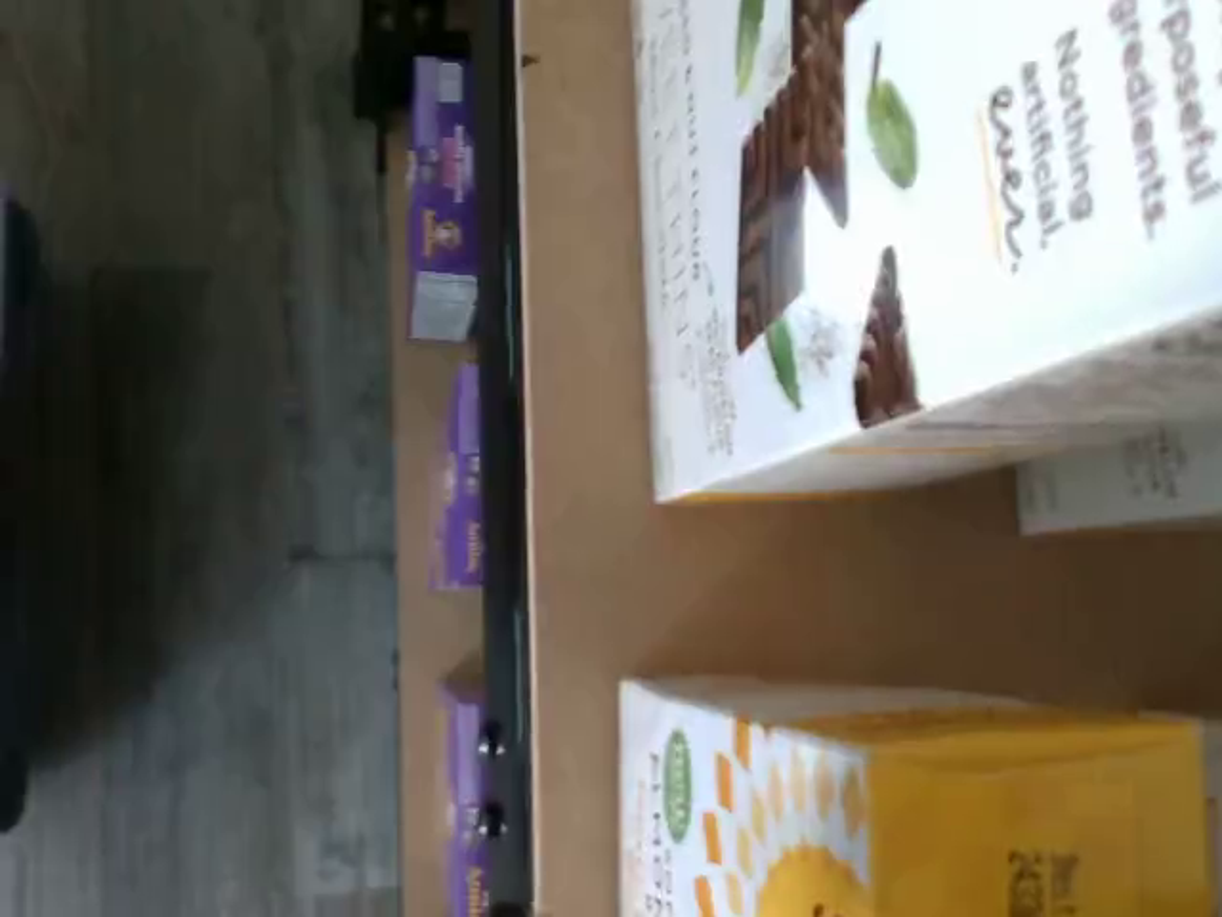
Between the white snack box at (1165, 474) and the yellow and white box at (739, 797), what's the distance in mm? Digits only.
123

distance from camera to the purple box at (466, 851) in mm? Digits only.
679

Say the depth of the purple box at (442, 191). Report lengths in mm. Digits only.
722

